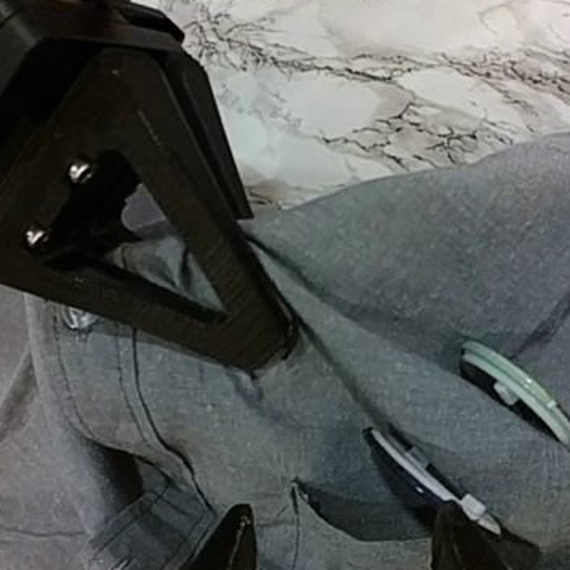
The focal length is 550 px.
the garment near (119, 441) side relative to gripper (left/right): left
the garment distance from viewpoint (cm): 16.0
